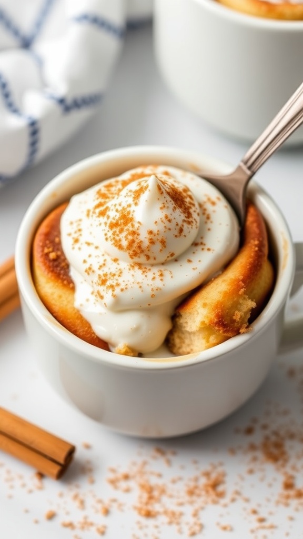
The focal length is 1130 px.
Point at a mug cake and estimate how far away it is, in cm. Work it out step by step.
Position in the image: (151, 263)
Edge pixels: (31, 258), (273, 269)
Apparent size = √((273 − 31)² + (269 − 258)²) = 242 px
True size ≈ 7.9 cm
Depth = focal length × true size / apparent size = 1130 × 7.9 / 242 = 36.9 cm
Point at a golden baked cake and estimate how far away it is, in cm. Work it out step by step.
Position in the image: (226, 295)
Edge pixels: (182, 354), (266, 233)
Apparent size = √((266 − 182)² + (354 − 233)²) = 147 px
True size ≈ 4.8 cm
Depth = focal length × true size / apparent size = 1130 × 4.8 / 147 = 36.9 cm
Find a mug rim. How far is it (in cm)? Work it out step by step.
Position in the image: (114, 357)
Edge pixels: (15, 249), (289, 288)
Apparent size = √((289 − 15)² + (288 − 249)²) = 277 px
True size ≈ 9.2 cm
Depth = focal length × true size / apparent size = 1130 × 9.2 / 277 = 37.5 cm
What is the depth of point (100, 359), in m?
0.359
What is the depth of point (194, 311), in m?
0.367
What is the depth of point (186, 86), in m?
0.481
